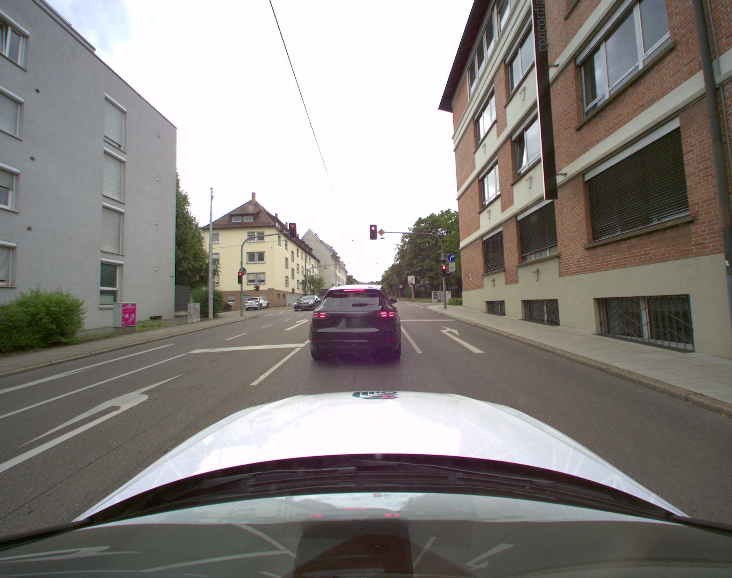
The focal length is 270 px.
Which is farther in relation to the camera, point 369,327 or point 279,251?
point 279,251

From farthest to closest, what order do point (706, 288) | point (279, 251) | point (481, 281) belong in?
point (279, 251)
point (481, 281)
point (706, 288)

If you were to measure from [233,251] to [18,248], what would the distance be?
2865 centimetres

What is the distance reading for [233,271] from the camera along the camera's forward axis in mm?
37675

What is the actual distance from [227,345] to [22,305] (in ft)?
21.5

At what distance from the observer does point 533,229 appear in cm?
1115

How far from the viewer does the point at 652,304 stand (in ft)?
21.3

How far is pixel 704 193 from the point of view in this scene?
5.29m

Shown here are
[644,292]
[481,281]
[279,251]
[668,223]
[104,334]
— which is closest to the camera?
[668,223]

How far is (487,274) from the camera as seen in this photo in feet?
49.9

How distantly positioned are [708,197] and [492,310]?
422 inches

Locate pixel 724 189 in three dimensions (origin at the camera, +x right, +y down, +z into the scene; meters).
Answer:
(6.39, -1.74, 4.95)

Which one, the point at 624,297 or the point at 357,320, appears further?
the point at 624,297

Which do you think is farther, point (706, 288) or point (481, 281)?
point (481, 281)

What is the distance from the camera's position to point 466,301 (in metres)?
19.1

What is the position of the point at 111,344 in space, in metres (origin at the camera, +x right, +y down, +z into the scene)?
(-8.79, 1.91, 9.28)

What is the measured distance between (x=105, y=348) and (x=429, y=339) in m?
10.1

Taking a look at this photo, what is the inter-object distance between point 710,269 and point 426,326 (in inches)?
307

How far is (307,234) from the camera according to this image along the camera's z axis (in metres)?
69.4

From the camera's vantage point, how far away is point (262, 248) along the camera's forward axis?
37.8 m

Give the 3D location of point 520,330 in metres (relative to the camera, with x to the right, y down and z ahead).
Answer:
(4.89, 1.41, 8.98)

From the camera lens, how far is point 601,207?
25.7 ft

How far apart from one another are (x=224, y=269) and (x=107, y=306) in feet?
83.5
